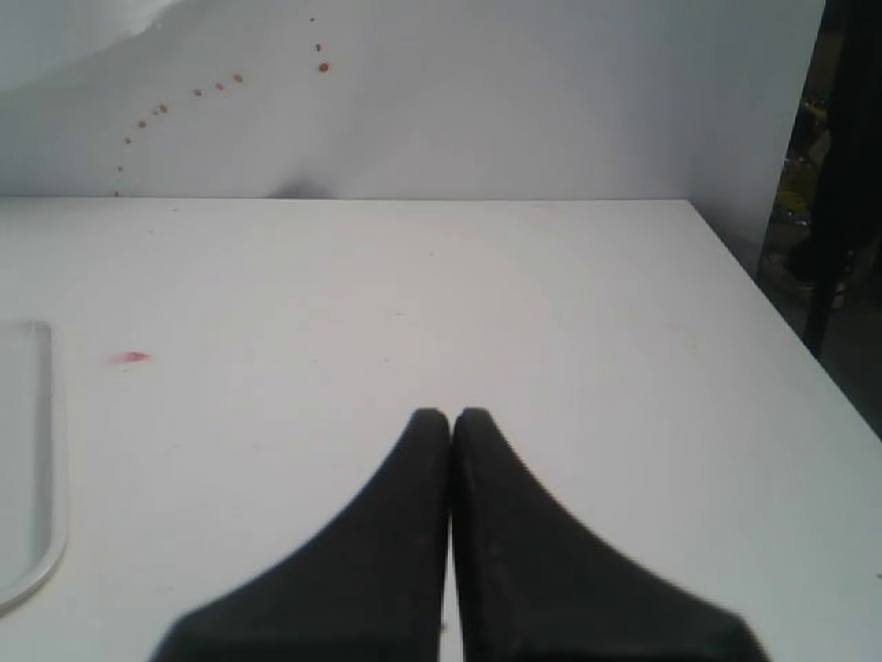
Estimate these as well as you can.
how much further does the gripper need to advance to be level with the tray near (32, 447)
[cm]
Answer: 24.5 cm
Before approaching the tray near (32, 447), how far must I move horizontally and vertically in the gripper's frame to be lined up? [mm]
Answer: 234 mm left, 144 mm down
